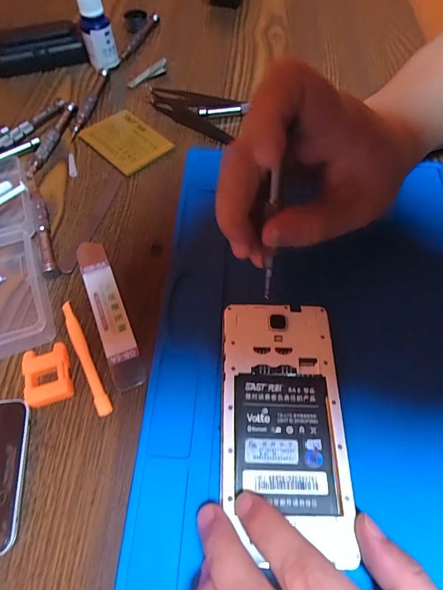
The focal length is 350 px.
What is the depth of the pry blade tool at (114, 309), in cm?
24.2
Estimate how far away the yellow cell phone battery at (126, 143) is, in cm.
32.4
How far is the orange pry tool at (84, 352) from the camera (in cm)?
22.5
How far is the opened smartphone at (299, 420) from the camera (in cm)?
20.5
